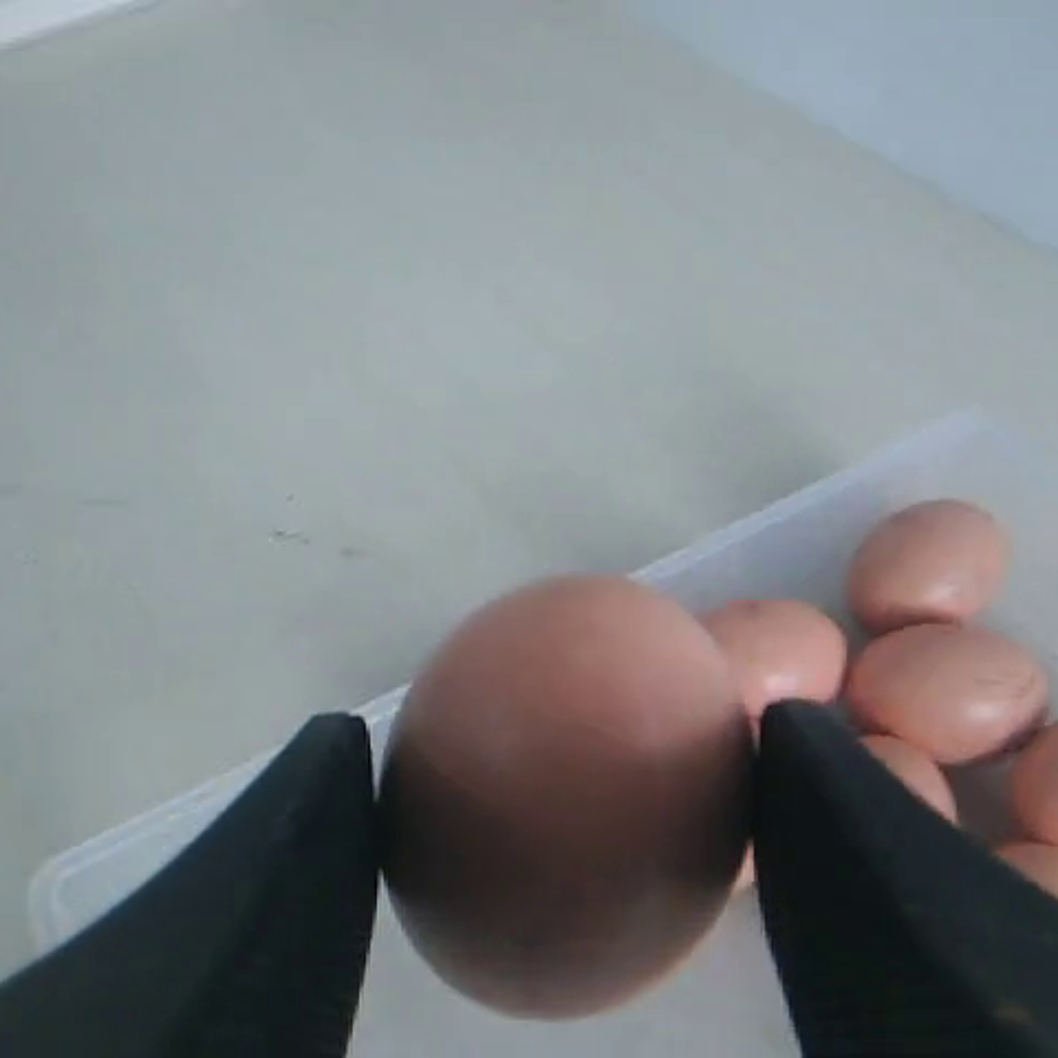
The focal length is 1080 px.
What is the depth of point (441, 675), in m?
0.12
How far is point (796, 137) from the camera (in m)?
0.58
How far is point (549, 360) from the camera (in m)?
0.48
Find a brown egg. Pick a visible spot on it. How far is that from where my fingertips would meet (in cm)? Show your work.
Where the fingertips would meet: at (561, 793), depth ≈ 12.0 cm
Brown egg: at (567, 772), depth ≈ 10.7 cm
Forward = object depth − fingertip depth = 10.7 − 12.0 = -1.3 cm
Right of the fingertips ≈ 0.0 cm
Down from the fingertips ≈ -0.6 cm
Total distance = √(forward² + right² + down²) = √((-1.3)² + 0.0² + (-0.6)²) = 1.4 cm
